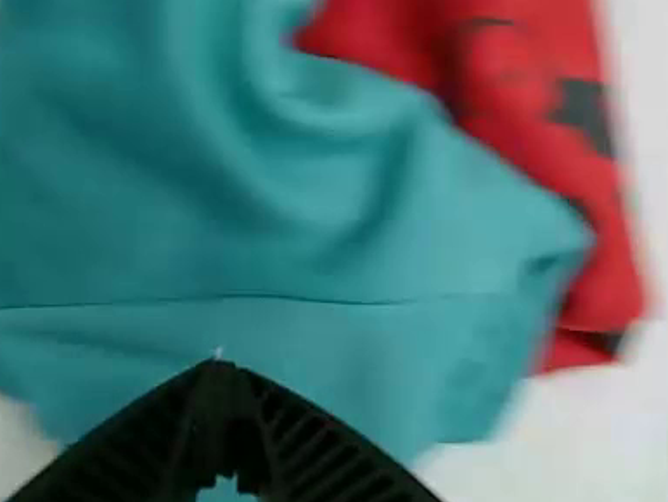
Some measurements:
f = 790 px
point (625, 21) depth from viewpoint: 20.3 cm
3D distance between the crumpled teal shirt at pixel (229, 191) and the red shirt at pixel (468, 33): 7.0 cm
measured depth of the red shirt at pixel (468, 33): 19.8 cm
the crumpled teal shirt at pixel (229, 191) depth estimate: 19.3 cm
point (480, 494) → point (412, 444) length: 2.8 cm
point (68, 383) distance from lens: 21.0 cm
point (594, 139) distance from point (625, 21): 3.0 cm
